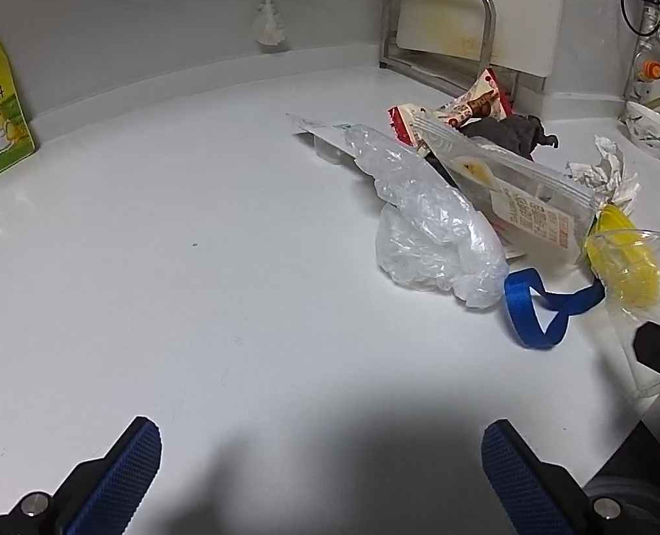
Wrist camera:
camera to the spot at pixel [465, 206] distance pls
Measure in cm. roughly 19.8cm
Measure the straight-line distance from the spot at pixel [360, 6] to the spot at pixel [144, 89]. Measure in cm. roughly 34.4cm
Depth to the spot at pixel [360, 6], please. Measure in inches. roughly 20.9in
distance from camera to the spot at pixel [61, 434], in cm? roughly 14.9cm
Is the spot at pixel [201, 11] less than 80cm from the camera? yes
